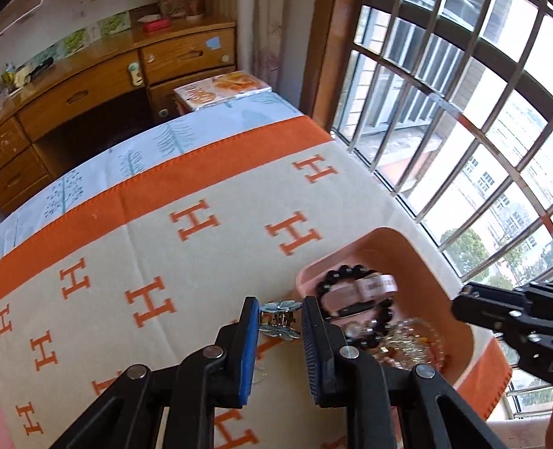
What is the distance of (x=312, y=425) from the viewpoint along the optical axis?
0.172m

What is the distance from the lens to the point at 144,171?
12.48 inches

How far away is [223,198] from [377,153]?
62.0cm

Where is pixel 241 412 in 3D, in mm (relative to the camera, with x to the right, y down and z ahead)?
(-31, 166, 176)

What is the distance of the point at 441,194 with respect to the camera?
0.574 meters

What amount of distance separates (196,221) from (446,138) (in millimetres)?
1921

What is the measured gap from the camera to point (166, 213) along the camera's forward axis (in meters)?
0.284

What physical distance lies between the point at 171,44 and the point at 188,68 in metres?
0.119

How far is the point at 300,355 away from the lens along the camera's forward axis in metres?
0.209

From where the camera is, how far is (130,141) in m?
0.361

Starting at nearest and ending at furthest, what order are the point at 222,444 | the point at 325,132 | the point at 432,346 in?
the point at 222,444 → the point at 432,346 → the point at 325,132

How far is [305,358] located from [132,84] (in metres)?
0.915

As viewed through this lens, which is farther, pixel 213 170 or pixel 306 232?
pixel 213 170

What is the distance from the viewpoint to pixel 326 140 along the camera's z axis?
1.233ft

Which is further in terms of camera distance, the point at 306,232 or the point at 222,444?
the point at 306,232

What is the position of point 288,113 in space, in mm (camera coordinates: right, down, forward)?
(21, -196, 413)

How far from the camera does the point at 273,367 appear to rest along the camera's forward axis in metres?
0.202

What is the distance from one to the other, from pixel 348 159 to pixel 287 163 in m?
0.094

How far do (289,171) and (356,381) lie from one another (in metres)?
0.296

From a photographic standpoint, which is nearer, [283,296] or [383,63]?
[283,296]

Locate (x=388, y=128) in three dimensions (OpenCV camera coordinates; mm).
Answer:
(333, -291, 660)

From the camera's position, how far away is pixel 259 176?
324mm

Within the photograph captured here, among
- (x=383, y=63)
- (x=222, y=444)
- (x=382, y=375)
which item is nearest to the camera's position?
(x=382, y=375)
